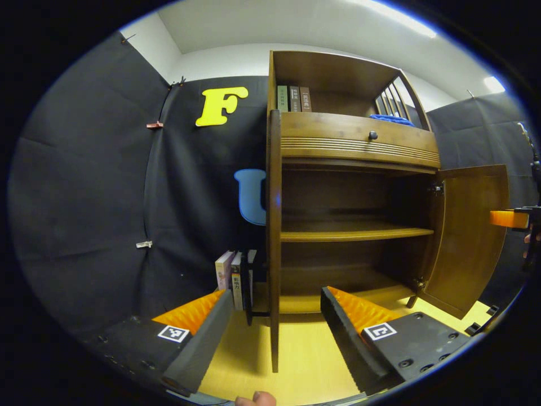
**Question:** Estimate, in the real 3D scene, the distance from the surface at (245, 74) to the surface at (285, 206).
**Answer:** about 101.2 cm

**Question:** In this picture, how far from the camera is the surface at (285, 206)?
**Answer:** about 77.7 cm

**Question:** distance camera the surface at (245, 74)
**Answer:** about 88.8 cm

